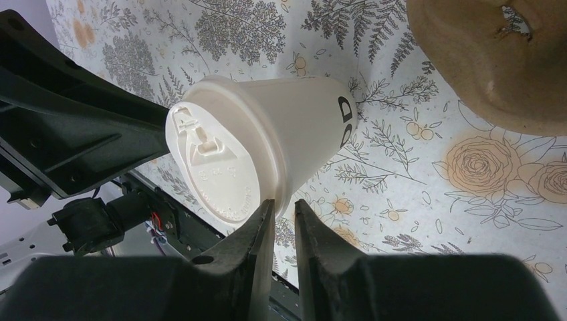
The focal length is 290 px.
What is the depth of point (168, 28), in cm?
33.7
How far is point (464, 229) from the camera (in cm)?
20.9
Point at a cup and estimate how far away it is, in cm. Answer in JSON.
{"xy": [257, 132], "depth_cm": 14.4}
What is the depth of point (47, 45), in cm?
18.3
